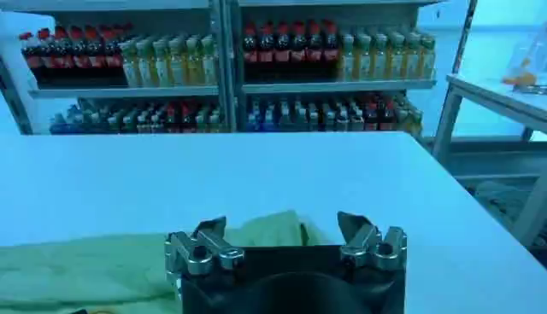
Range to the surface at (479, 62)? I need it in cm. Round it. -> Approximately 208 centimeters.
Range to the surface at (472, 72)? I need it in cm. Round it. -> Approximately 211 centimeters.
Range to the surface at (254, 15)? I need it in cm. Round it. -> Approximately 143 centimeters.
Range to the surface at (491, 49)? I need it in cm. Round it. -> Approximately 205 centimeters.
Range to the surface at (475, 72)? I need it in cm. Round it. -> Approximately 212 centimeters.
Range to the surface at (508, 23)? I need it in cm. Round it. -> Approximately 199 centimeters.
